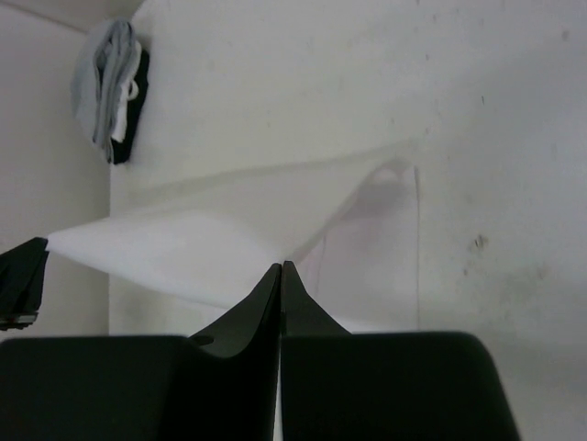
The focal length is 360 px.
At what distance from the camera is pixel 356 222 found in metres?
0.26

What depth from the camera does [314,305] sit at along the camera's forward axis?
9.9cm

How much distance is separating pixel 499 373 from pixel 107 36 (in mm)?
645

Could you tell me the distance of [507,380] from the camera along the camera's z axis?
0.18m

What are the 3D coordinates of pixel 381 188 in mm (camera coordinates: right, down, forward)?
(59, -24, 247)

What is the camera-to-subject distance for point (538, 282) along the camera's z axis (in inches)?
6.94

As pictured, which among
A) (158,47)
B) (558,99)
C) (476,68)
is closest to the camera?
(558,99)

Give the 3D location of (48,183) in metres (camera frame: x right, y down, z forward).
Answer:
(-0.501, -0.082, 0.724)

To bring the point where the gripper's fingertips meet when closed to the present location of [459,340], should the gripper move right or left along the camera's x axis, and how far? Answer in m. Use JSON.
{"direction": "right", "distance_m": 0.021}

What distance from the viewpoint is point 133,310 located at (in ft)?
2.01

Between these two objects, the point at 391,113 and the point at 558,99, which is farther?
the point at 391,113

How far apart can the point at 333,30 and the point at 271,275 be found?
0.768 ft

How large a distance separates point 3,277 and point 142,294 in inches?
9.08

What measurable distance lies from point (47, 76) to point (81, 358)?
36.01 inches

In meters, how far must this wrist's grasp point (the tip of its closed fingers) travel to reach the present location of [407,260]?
0.11

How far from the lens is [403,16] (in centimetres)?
23.7

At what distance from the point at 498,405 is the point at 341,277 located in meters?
0.24

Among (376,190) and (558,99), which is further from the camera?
(376,190)

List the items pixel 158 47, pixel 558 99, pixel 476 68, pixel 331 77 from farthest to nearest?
pixel 158 47 > pixel 331 77 > pixel 476 68 > pixel 558 99

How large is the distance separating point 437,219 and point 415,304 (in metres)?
0.06

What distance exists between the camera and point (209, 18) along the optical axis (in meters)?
0.44

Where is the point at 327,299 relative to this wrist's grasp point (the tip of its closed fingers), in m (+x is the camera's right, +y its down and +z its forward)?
(0.030, 0.040, 0.131)

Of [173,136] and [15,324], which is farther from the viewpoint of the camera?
[173,136]

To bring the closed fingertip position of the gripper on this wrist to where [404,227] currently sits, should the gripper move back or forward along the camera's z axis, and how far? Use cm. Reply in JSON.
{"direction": "forward", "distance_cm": 8.3}

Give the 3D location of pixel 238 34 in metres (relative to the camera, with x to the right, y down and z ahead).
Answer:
(-0.062, -0.205, 0.388)

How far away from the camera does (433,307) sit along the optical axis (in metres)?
0.22

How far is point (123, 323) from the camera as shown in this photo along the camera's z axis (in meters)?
0.65
